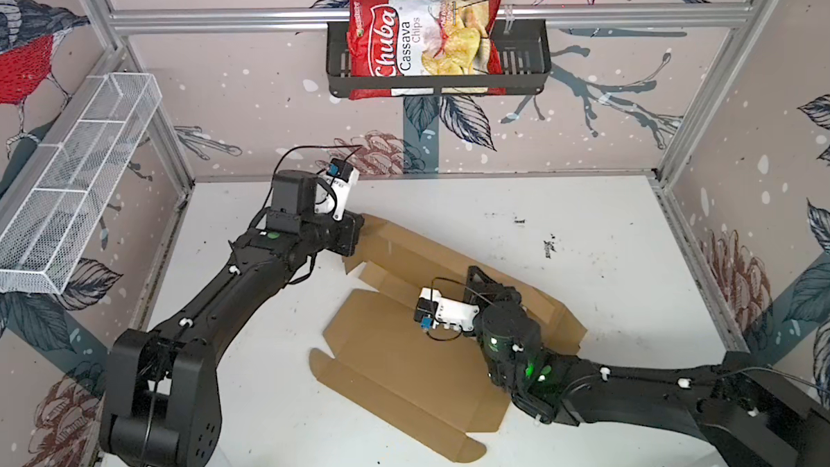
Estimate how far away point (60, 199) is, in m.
0.773
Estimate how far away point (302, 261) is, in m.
0.693
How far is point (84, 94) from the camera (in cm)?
87.4
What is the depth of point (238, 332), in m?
0.566
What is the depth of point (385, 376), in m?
0.911
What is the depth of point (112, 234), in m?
0.993
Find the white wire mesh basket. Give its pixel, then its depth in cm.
(43, 249), 71.0 cm
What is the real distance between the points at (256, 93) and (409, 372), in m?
0.668
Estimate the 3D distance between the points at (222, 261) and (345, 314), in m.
0.309
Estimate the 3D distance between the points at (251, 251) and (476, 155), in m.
0.737
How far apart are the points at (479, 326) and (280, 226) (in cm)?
31.9
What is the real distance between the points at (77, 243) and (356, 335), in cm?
48.7
